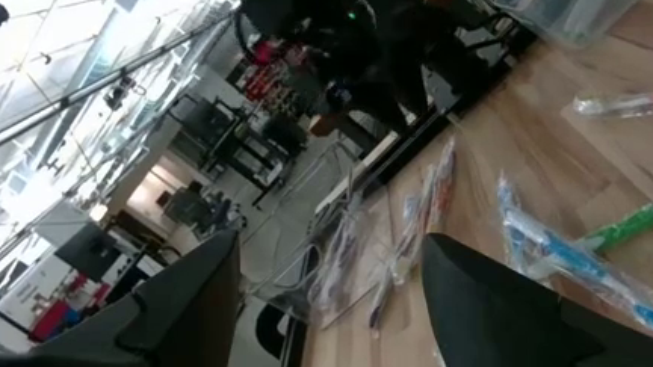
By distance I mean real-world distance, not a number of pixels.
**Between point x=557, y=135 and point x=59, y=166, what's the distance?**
Straight line: 18.5ft.

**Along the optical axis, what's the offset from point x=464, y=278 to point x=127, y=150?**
It's 17.3ft deeper.

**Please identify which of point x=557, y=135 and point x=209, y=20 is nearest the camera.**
Point x=557, y=135.

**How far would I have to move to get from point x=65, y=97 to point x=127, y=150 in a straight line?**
Approximately 2.8ft.

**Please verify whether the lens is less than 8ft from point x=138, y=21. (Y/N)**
N.

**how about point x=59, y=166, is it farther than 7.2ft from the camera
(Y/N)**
Y.

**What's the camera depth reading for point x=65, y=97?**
Approximately 16.0ft.

